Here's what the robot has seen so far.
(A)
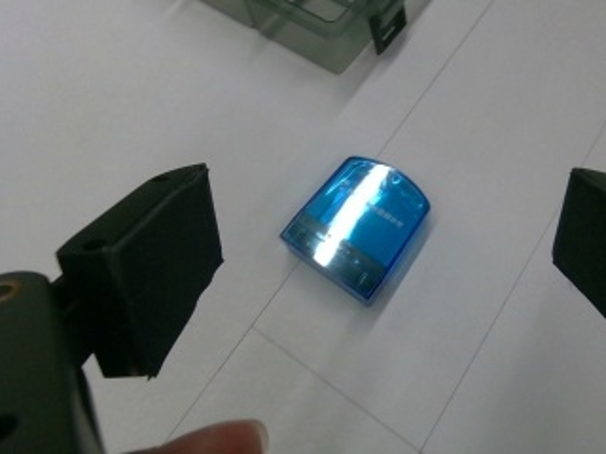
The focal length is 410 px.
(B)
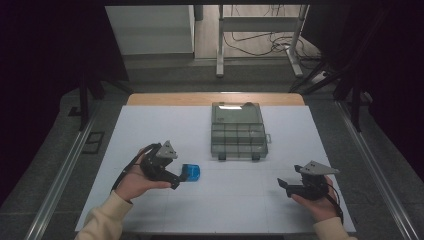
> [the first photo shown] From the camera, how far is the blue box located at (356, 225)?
Roughly 18.8 cm.
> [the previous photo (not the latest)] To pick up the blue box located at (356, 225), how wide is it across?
About 5.0 cm, judging by the image.
